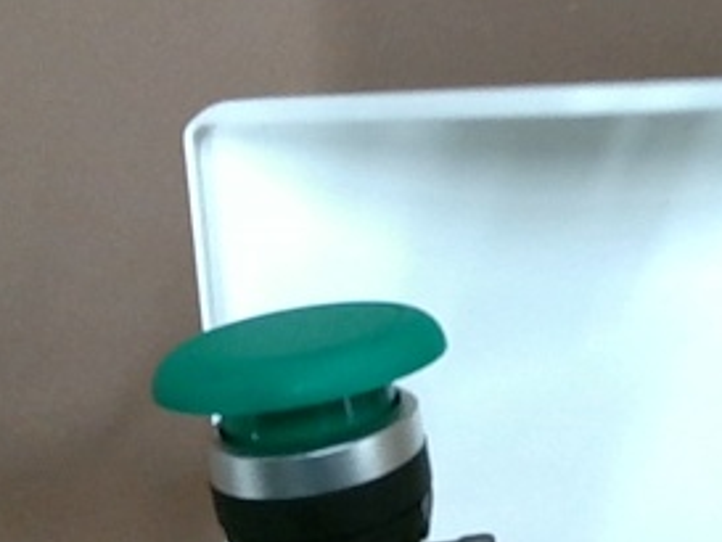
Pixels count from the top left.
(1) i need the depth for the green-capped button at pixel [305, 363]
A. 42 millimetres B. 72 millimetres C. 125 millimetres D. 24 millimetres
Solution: C
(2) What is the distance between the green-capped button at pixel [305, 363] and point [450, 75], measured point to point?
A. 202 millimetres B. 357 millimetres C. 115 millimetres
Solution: A
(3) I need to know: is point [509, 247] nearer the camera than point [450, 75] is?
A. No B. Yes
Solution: B
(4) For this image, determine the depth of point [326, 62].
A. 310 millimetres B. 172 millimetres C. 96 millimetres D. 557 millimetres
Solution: A
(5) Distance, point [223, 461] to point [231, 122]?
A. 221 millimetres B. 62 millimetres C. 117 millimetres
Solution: C
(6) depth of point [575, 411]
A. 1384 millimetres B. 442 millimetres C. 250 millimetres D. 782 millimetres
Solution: C
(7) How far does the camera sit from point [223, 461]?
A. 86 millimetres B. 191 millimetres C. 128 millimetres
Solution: C
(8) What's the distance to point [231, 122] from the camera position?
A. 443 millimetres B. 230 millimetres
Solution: B
